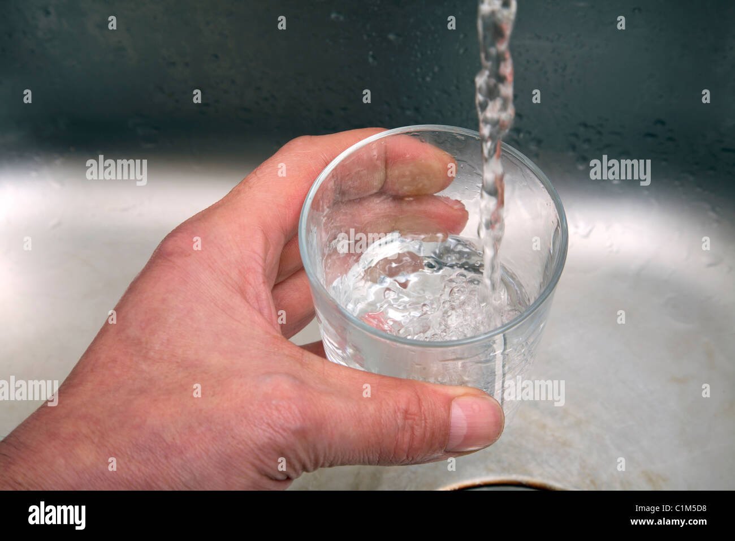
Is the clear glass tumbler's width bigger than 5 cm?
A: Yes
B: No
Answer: A: Yes
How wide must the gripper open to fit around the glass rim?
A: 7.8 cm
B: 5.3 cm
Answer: A: 7.8 cm
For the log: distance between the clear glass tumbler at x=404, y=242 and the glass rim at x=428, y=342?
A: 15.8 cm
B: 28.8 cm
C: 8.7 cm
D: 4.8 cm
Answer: C: 8.7 cm
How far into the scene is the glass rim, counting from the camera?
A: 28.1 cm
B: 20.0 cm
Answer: A: 28.1 cm
